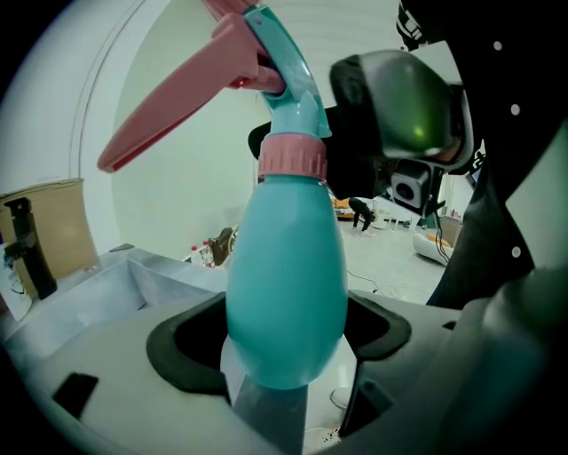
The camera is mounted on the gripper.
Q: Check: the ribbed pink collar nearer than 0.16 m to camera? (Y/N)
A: Y
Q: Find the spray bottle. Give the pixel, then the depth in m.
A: (x=285, y=275), 0.062 m
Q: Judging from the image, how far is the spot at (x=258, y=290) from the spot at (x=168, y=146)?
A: approx 0.910 m
